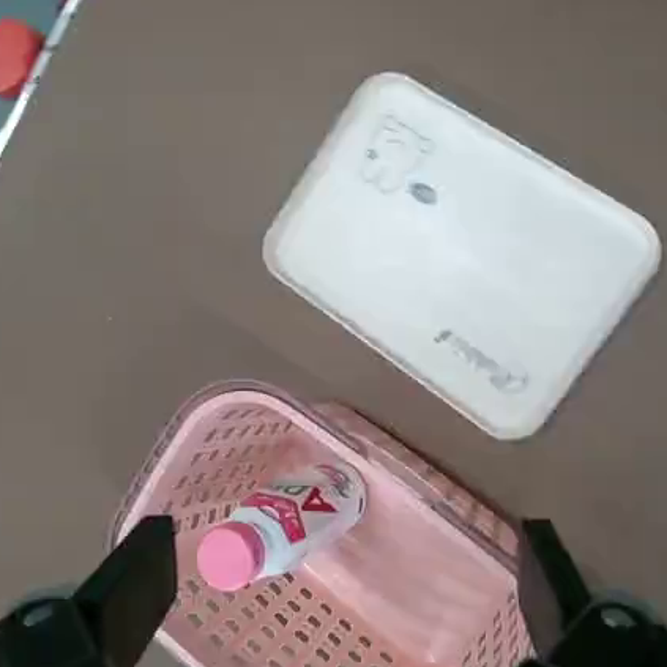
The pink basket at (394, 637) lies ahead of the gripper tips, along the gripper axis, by 14 in.
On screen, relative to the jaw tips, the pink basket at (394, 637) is lower.
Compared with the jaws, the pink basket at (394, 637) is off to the right.
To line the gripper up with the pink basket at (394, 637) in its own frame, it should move 1 in right and 11 in down.
